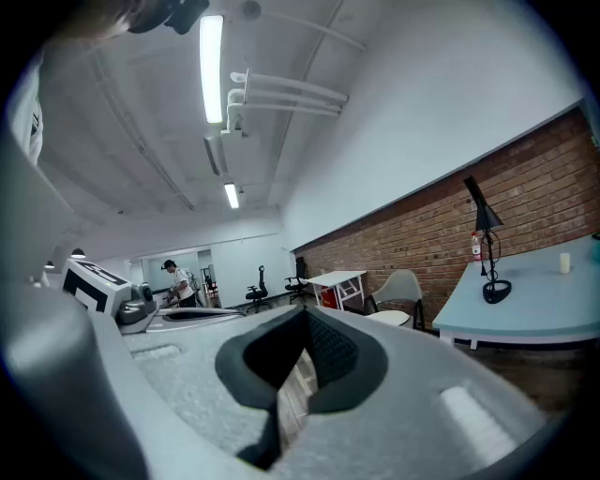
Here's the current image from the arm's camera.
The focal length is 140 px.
Q1. How far apart are the chair near (403, 286) and the surface at (192, 231) in real space, point to point (meters)? No need to be exact. Answer n/a if you can't see it.
A1. 5.2 m.

Q2. What depth would a depth sensor at the camera report for the surface at (409, 235) (meters)? No need to be exact.
A2. 1.2 m.

Q3. What's the distance from my viewpoint to the surface at (223, 257) (meters)? No need to be exact.
A3. 4.0 m.

